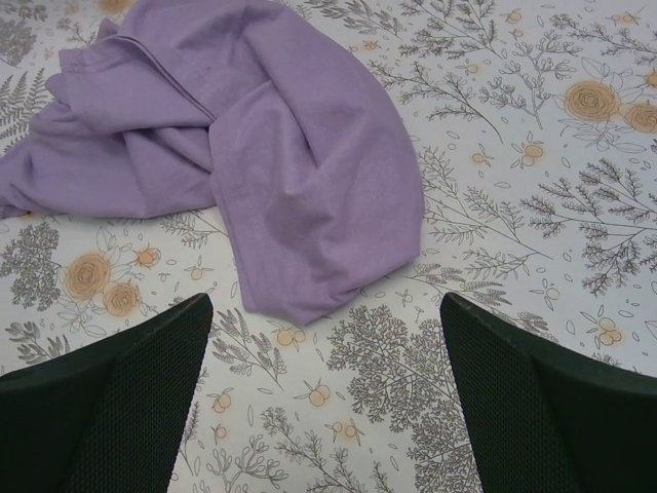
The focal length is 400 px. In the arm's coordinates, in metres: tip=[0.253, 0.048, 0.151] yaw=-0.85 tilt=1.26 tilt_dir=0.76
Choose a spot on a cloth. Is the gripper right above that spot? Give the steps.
Cloth: pixel (203, 103)
Where the gripper would land: (355, 354)
Error right in the picture ≈ -0.112 m
Error up in the picture ≈ 0.189 m
Picture right, in the arm's axes = (cos(yaw), sin(yaw)) = (cos(-0.85), sin(-0.85)) = (0.660, -0.751)
Picture up, in the arm's axes = (-sin(yaw), cos(yaw)) = (0.751, 0.660)
Move = error right * picture right + error up * picture up = -0.112 * (0.660, -0.751) + 0.189 * (0.751, 0.660) = (0.068, 0.209) m
New position = tip + move = (0.253, 0.048) + (0.068, 0.209) = (0.321, 0.257) m
Distance to move = sqrt(0.068^2 + 0.209^2) = 0.220 m
Lined up (within 0.02 m)? 0.220 >= 0.02, so no
